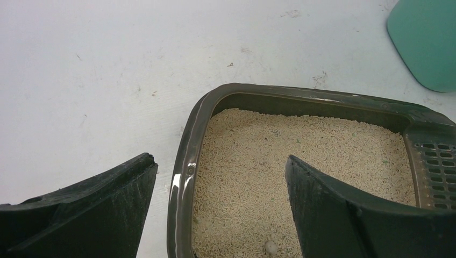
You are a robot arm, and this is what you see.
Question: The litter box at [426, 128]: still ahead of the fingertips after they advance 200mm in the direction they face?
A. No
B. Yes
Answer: A. No

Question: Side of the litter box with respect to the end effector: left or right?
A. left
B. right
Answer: B. right

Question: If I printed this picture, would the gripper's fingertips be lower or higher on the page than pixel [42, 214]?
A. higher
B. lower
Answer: A. higher

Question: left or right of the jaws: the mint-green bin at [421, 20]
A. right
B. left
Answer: A. right

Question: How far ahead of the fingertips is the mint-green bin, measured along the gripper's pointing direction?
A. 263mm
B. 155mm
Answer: A. 263mm

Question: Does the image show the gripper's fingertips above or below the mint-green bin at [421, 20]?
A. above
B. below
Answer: B. below

